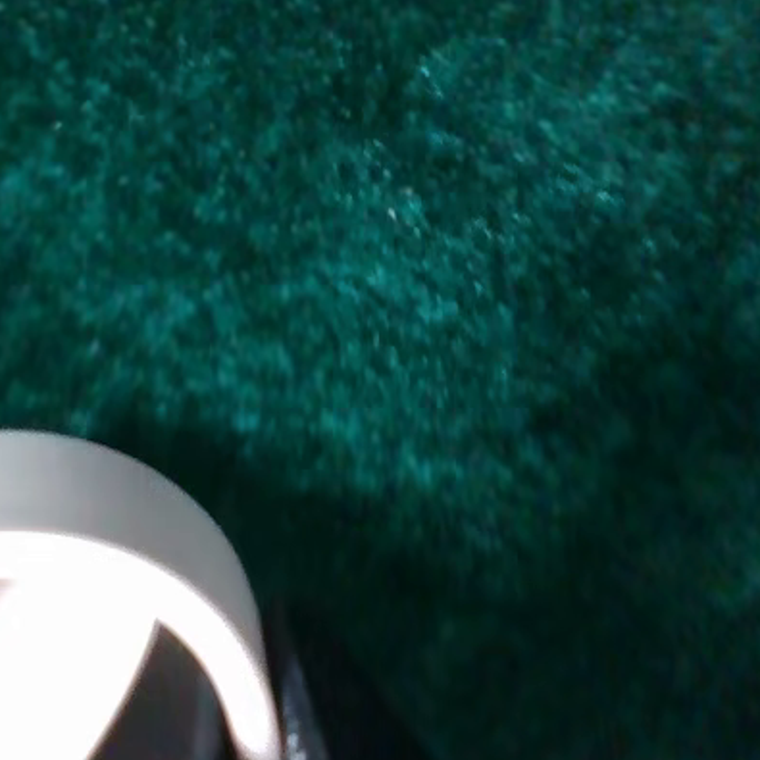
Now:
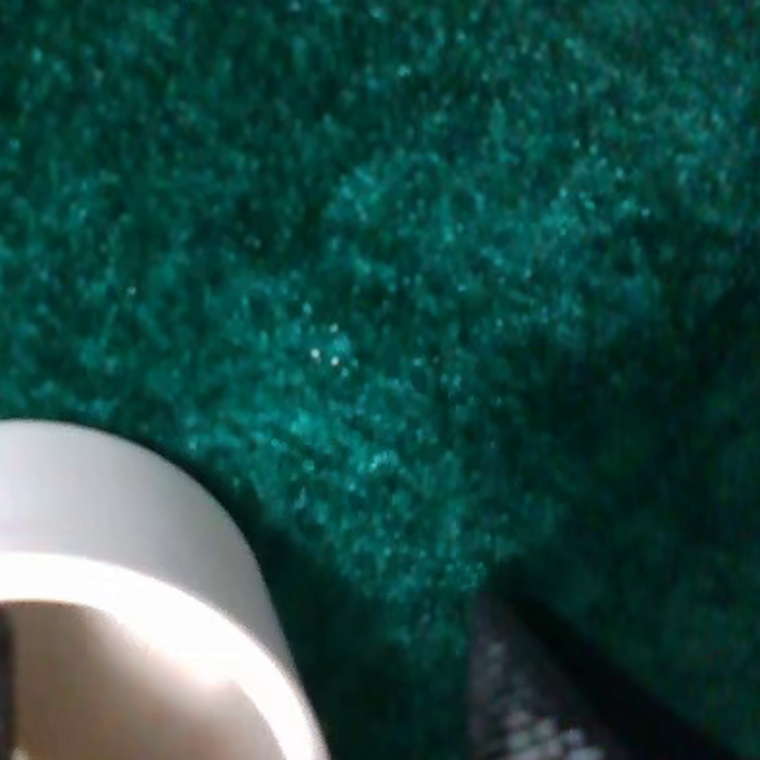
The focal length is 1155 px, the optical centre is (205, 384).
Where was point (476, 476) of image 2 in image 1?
[525, 327]
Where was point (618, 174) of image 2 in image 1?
[654, 60]
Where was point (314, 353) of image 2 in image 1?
[391, 212]
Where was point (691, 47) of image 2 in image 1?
out of view
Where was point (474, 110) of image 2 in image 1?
[535, 1]
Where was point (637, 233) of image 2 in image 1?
[669, 113]
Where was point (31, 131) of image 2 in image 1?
[165, 12]
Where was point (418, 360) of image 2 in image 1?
[479, 222]
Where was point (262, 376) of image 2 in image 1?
[347, 232]
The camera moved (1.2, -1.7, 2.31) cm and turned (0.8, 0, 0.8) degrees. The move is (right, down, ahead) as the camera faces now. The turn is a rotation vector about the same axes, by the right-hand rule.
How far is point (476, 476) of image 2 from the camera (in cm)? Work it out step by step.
Same point in image 1: (525, 327)
Lens distortion: small
Corrected for the turn = (525, 327) rotated by (-0.8, 0, -0.8) degrees = (524, 339)
Shift in y = 339 - 476 = -137 px
Pixels from centre = 339 - 384 = -45 px
Depth = (focal length · move down - pixels from centre · move ahead) / shift = (1155 · (-1.7) - (-45) · 2.31) / (-137) = (-1963.5 - (-103.95)) / (-137) = -1859.55 / (-137) = 13.6 cm
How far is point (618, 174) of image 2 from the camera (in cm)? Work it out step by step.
Same point in image 1: (654, 60)
Lens distortion: small
Corrected for the turn = (654, 60) rotated by (-0.8, 0, -0.8) degrees = (648, 71)
Shift in y = 71 - 174 = -103 px
Pixels from centre = 71 - 384 = -313 px
Depth = (focal length · move down - pixels from centre · move ahead) / shift = (1155 · (-1.7) - (-313) · 2.31) / (-103) = (-1963.5 - (-723.03)) / (-103) = -1240.47 / (-103) = 12.0 cm
